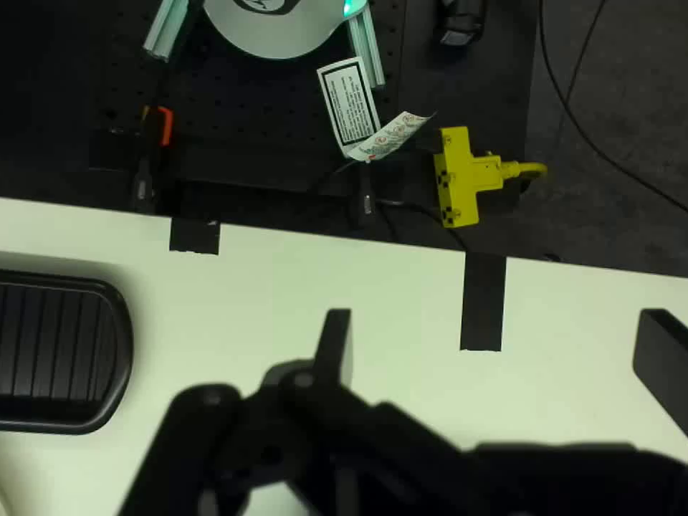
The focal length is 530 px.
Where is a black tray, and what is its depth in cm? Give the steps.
Pixel: (31, 330)
Opposite edges: (23, 430), (32, 274)
Apparent size = sqrt((32 - 23)**2 + (430 - 274)**2) = 156 px
Physical size ~ 14.9 cm
Distance = focal length * physical size / apparent size = 530 * 14.9 / 156 = 50.6 cm
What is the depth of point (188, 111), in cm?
55.6
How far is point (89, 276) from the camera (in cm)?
54.1
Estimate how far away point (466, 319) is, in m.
0.612
